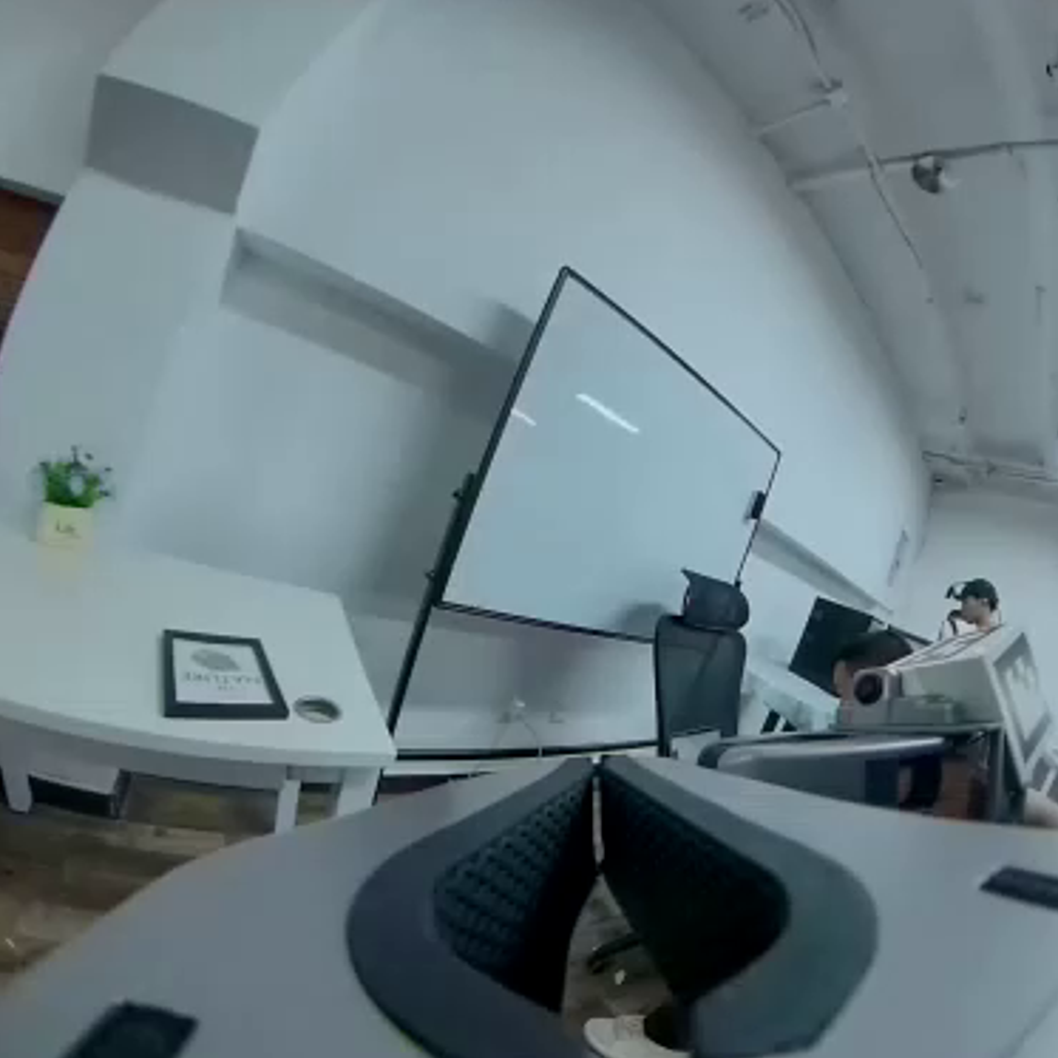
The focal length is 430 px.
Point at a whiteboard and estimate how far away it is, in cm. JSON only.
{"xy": [622, 475], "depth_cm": 123.6}
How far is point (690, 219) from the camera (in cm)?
135.6
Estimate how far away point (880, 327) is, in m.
2.404
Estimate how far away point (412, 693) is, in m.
1.295
